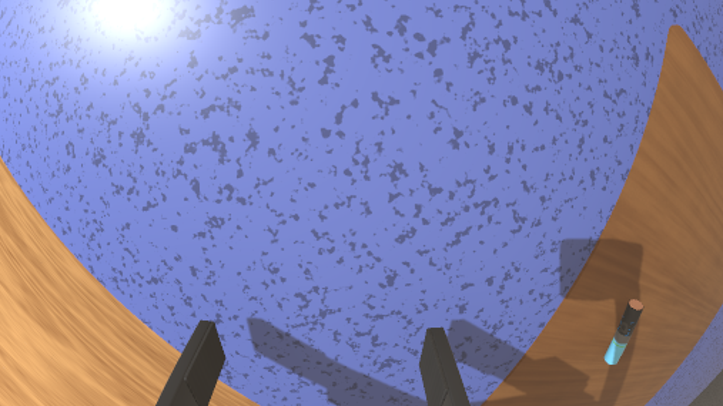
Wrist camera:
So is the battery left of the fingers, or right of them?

right

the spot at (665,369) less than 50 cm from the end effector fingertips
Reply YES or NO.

YES

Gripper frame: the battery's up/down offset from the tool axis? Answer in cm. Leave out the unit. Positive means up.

-2.0

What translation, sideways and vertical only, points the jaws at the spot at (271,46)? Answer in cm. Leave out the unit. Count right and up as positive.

-1.1, 10.0

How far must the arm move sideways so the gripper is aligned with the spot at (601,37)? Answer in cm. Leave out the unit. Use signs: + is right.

10.5

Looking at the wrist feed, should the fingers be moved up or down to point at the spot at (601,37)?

up

